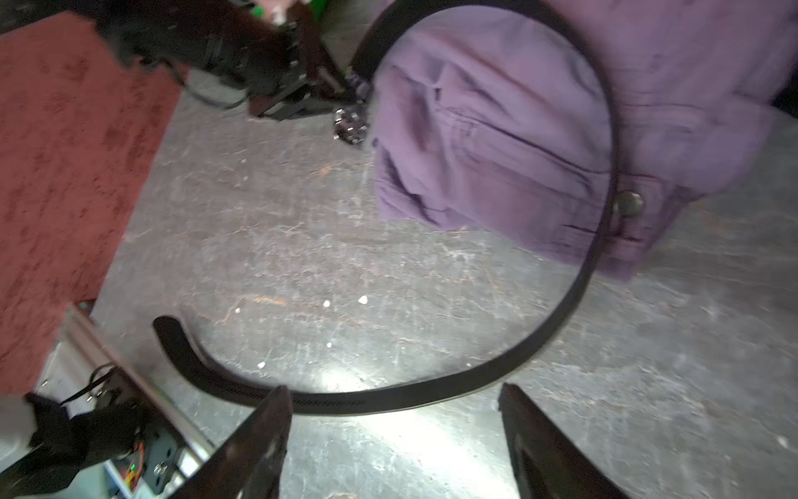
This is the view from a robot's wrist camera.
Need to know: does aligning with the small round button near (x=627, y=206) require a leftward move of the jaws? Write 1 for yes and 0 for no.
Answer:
0
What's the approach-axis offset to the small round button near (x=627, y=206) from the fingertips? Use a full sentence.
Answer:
Only counting the approach direction, the small round button near (x=627, y=206) is forward of the fingertip plane by 14.0 cm.
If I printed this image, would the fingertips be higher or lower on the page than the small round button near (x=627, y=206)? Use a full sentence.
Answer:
In the image, the fingertips appear lower than the small round button near (x=627, y=206).
